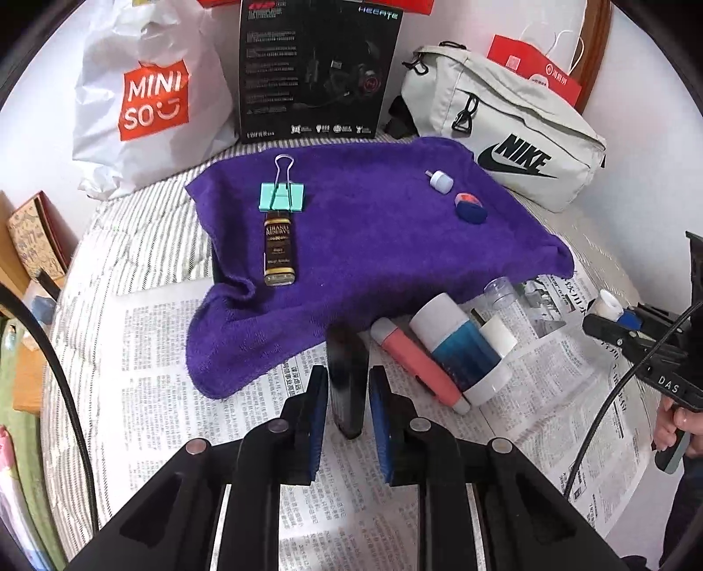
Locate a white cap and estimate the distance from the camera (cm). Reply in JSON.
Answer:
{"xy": [440, 181], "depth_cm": 28.4}

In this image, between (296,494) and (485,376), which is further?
(485,376)

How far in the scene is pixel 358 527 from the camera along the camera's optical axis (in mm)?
114

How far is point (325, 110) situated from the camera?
0.315 meters

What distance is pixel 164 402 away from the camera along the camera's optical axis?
0.139 m

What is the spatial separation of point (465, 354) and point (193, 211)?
0.284 meters

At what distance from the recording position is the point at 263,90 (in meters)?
0.262

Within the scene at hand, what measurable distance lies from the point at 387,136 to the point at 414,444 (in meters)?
0.468

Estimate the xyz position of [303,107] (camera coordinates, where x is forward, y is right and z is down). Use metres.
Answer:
(0.302, -0.062, -0.279)

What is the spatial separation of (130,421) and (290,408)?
136mm

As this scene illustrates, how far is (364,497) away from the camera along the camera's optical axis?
0.126 metres

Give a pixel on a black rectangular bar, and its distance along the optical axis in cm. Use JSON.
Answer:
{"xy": [347, 377], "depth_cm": 11.2}

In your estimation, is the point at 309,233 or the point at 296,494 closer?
the point at 296,494

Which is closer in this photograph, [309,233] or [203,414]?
[203,414]

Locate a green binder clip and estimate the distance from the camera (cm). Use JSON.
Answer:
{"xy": [281, 196], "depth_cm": 23.5}

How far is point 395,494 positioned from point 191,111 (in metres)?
0.389

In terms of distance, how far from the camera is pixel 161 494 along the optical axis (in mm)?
46

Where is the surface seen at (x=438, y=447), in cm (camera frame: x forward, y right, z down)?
(6.8, 2.7, 4.2)

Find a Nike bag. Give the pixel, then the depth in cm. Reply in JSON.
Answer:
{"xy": [515, 136], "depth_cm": 28.2}

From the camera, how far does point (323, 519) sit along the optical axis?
4.56 inches

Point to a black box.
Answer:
[316,70]

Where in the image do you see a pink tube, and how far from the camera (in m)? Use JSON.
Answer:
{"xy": [417, 367], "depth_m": 0.167}

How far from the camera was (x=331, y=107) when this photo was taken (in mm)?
313
